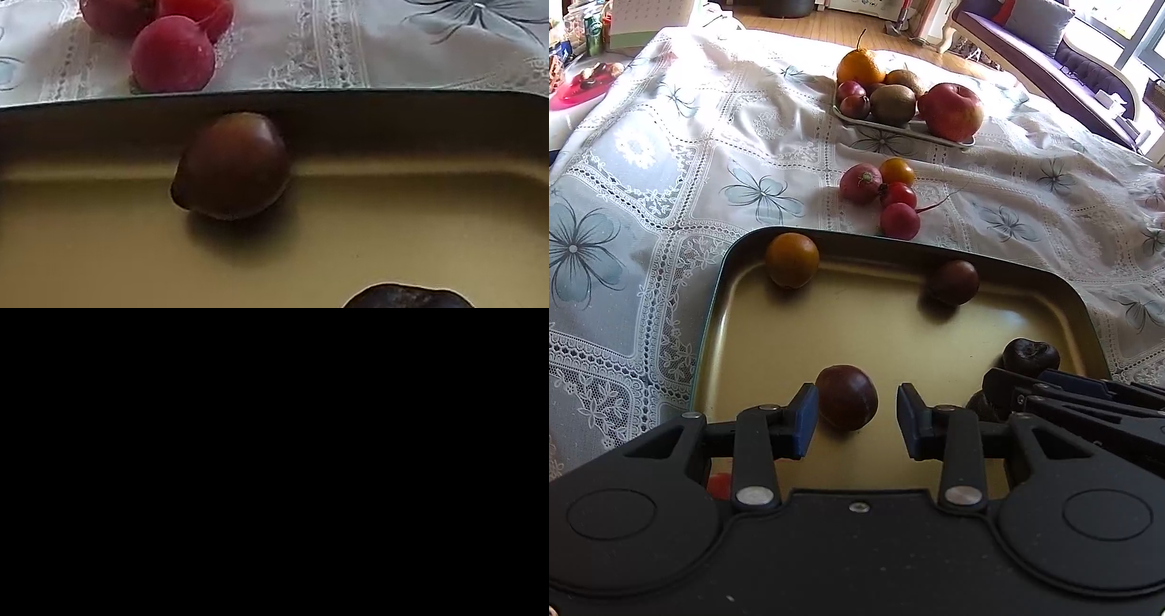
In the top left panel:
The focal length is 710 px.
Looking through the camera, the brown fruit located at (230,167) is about 24 cm away.
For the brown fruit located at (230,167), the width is 4 cm.
